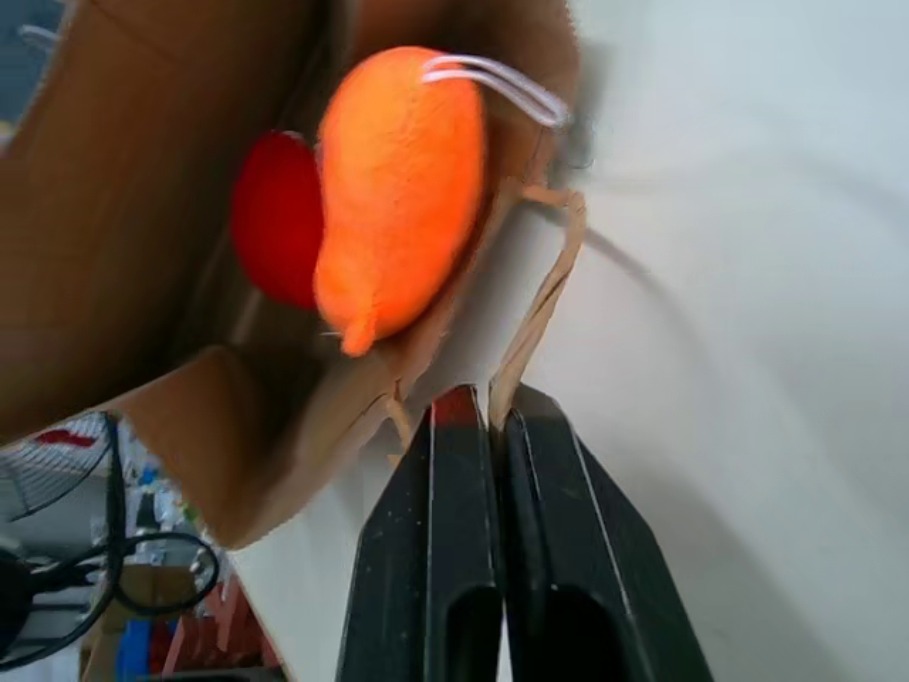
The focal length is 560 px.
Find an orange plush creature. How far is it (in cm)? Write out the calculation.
Position in the image: (402, 135)
Opposite edges: (396, 330), (405, 47)
Apparent size = sqrt((405 - 396)^2 + (330 - 47)^2) = 283 px
Real size: about 8.3 cm
Distance from the camera = focal length * real size / apparent size = 560 * 8.3 / 283 = 16.4 cm
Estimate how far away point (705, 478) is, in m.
0.130
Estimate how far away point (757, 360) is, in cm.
12.7
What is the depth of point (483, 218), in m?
0.176
